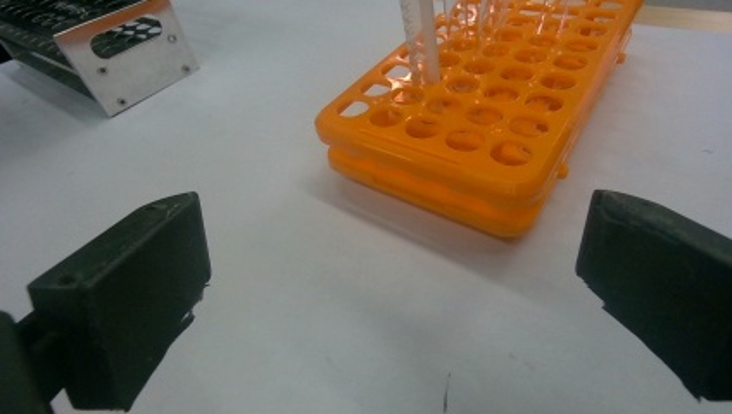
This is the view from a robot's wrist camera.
The orange rack located at (482, 111) nearer to the lens than the point at (75, 138)? True or false? True
Which lies at the greater depth: the point at (494, 190) or the point at (113, 19)? The point at (113, 19)
Estimate how far from the lens the point at (142, 347) is. Use cm. Roughly is fine. 6cm
